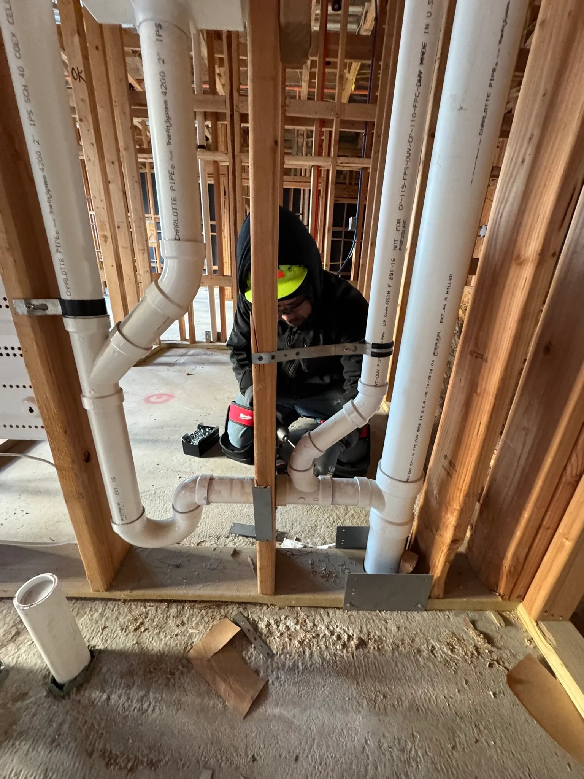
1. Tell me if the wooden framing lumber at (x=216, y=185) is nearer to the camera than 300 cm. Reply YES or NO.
YES.
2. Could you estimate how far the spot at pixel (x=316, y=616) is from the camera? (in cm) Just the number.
76.8
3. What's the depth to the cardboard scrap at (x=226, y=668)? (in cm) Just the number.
68.2
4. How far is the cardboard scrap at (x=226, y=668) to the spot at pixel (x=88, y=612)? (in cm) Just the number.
26.7
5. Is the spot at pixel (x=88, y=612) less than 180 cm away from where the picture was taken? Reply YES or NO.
YES.
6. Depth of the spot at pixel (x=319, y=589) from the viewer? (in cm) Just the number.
78.6
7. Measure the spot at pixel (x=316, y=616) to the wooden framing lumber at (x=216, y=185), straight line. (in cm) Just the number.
224.4
